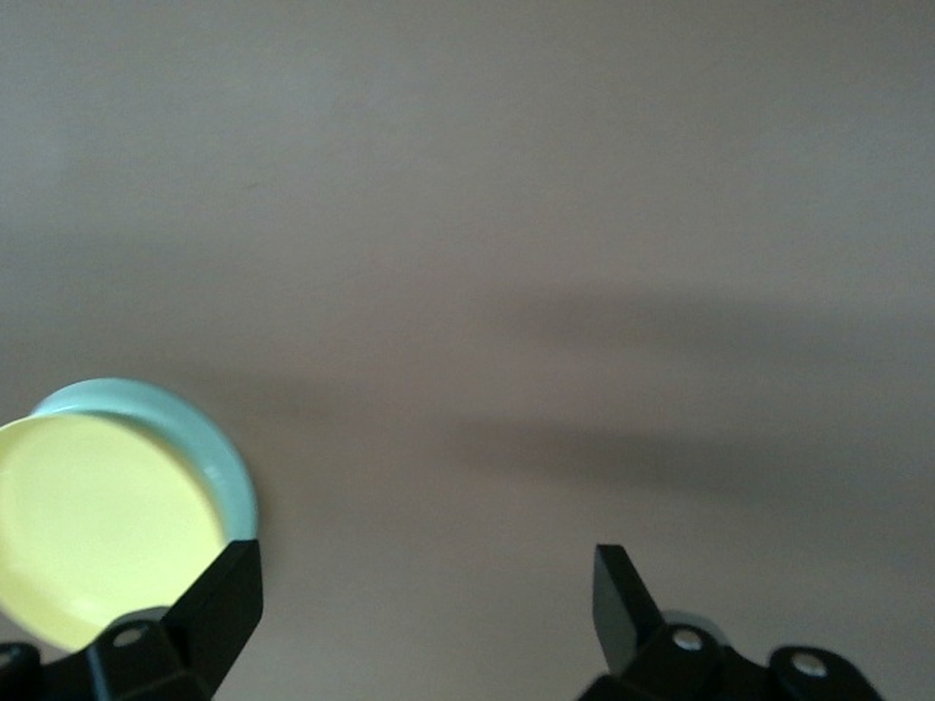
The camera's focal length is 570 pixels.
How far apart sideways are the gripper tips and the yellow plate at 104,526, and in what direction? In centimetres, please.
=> From here, 24.0 centimetres left.
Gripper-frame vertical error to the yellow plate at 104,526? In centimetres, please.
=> Move 8.5 centimetres down.
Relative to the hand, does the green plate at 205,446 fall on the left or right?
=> Left for the green plate at 205,446.
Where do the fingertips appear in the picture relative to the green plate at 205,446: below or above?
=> In the picture, the fingertips are below the green plate at 205,446.
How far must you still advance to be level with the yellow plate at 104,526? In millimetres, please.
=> Still 215 millimetres.
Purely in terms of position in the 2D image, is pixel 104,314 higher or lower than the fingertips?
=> Pixel 104,314 is higher in the 2D image.
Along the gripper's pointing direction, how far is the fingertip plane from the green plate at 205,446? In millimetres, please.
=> Roughly 202 millimetres ahead of the tips.
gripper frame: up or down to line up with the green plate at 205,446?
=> The gripper should go down.
